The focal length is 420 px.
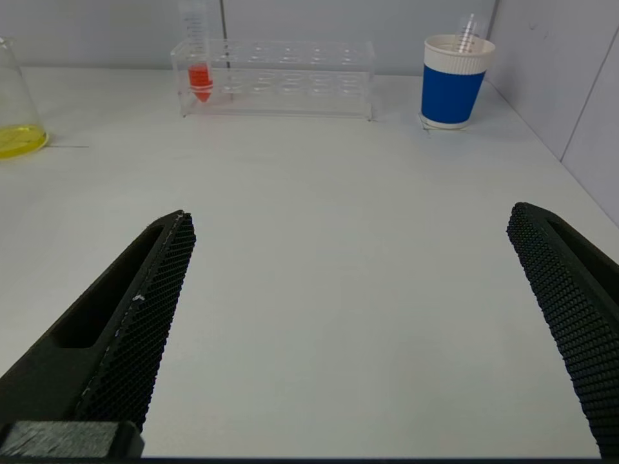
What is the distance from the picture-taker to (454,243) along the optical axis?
13.09 inches

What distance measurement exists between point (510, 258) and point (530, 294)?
0.123 ft

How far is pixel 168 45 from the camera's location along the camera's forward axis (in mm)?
654

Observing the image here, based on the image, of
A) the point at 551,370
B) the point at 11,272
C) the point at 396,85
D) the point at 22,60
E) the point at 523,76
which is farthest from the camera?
the point at 22,60

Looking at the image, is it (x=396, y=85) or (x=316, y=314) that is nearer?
(x=316, y=314)

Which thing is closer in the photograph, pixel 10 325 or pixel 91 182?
pixel 10 325

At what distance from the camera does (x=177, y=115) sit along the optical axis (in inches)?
20.70

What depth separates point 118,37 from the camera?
651 mm

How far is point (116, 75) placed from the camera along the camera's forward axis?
2.114ft

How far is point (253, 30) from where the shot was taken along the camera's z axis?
635mm

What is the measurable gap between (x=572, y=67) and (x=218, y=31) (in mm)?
481

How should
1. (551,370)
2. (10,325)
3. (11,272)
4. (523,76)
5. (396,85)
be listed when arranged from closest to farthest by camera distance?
(551,370), (10,325), (11,272), (523,76), (396,85)

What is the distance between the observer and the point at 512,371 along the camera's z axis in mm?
239

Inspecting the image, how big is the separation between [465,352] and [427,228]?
0.404ft

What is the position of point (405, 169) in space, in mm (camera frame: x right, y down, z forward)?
(97, -63, 423)

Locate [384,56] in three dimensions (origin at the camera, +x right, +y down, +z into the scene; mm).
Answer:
(117, -272, 651)

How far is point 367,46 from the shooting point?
2.023 feet

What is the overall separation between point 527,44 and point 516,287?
37.5 centimetres

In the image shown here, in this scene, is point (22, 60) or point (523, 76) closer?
point (523, 76)

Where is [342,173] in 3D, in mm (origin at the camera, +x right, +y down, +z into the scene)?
(33, -58, 417)

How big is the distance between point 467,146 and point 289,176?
0.208 meters

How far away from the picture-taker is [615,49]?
1.167 feet

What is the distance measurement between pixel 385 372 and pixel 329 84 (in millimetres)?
418
